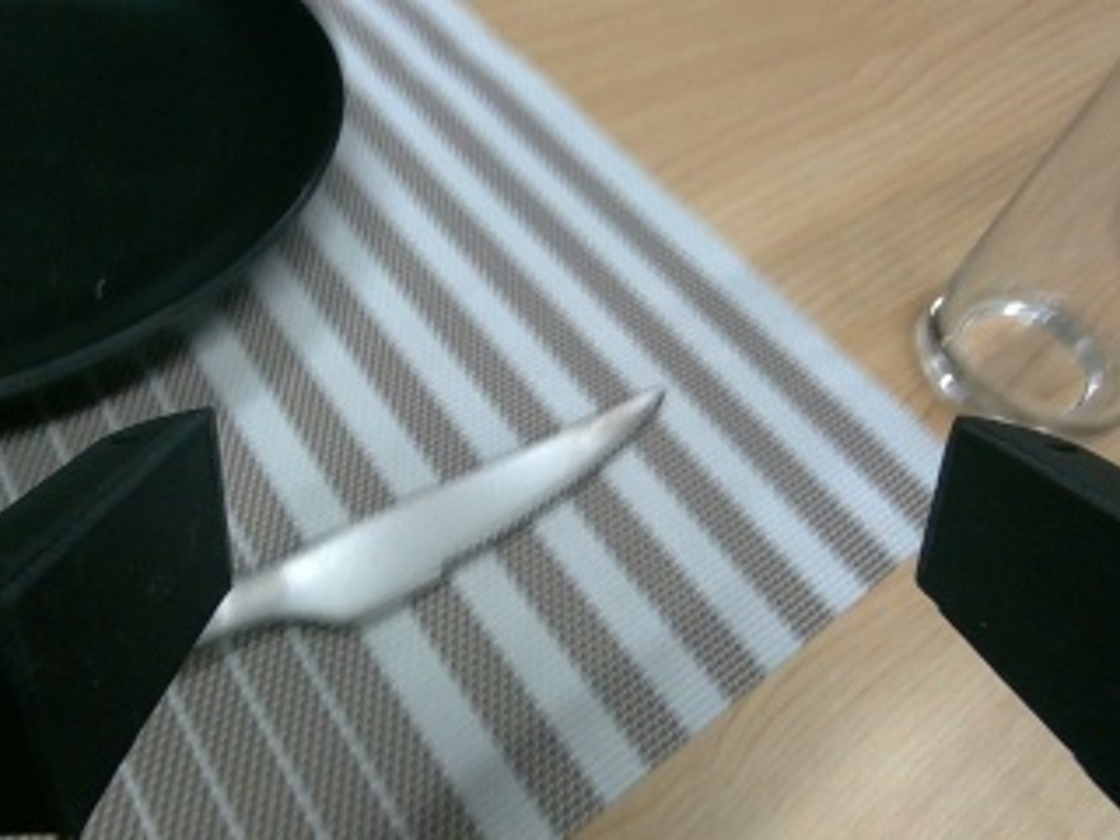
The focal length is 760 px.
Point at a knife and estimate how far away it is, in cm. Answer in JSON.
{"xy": [442, 526], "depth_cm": 17.4}
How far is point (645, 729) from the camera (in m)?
0.157
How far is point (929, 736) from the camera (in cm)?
16.0
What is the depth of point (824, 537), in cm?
18.4
